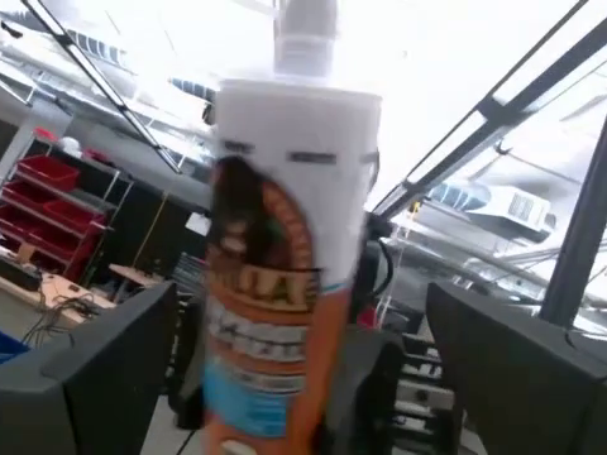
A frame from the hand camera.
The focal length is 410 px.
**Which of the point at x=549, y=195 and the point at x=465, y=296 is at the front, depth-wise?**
The nearer one is the point at x=465, y=296.

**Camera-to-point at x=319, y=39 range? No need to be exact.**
0.1 meters, roughly.

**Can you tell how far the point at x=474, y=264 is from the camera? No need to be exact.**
4.8 meters or so.

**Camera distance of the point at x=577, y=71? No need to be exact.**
Estimated at 1.5 meters.

